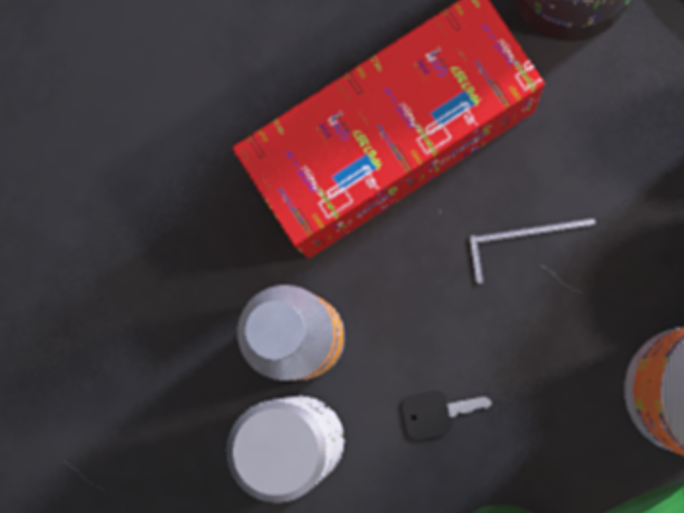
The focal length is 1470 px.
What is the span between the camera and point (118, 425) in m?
0.912

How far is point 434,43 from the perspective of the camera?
2.706ft

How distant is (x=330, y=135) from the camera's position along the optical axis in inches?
32.47

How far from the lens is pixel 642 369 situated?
0.827 m

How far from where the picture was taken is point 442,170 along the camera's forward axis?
0.903 metres

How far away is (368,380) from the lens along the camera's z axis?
0.903 m

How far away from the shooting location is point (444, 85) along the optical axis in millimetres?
823

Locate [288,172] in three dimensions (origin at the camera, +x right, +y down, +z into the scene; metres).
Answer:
(-0.030, -0.047, 0.825)

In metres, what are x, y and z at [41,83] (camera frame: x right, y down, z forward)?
(-0.190, -0.109, 0.932)

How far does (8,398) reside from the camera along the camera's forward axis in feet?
3.012

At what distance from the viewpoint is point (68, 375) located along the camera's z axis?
917 mm

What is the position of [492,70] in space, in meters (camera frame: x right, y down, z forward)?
(0.084, -0.104, 0.821)
